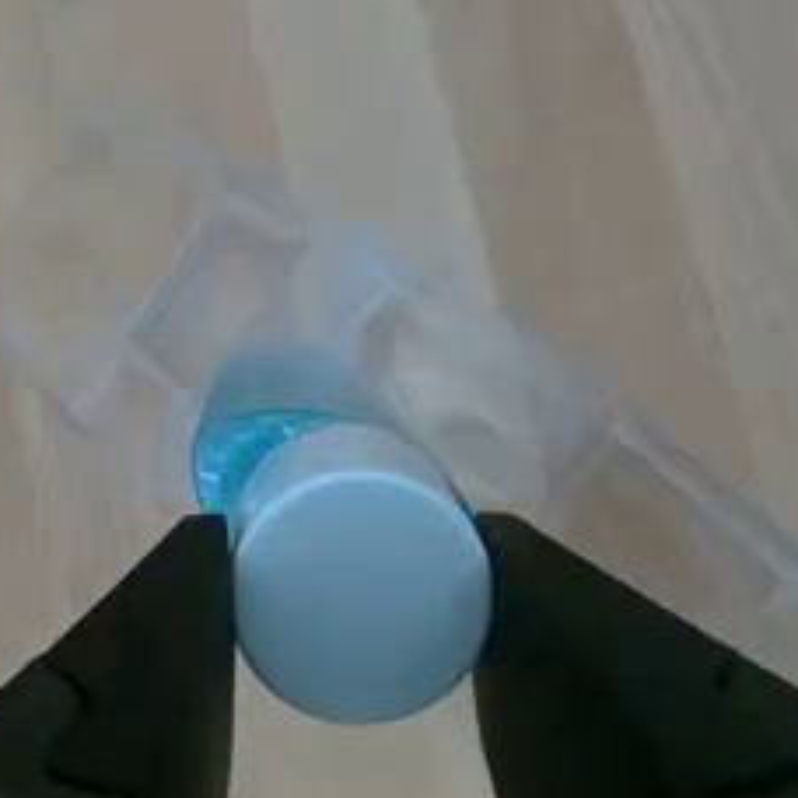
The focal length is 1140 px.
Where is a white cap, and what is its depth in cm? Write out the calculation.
Pixel: (362, 568)
Edges: (236, 574), (488, 574)
Size in the image = 488 - 236 = 252 px
Real size ≈ 2.1 cm
Distance = focal length × real size / size in the image = 1140 × 2.1 / 252 = 9.5 cm
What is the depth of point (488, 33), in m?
0.288
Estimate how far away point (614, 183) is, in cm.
27.6
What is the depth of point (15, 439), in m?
0.319
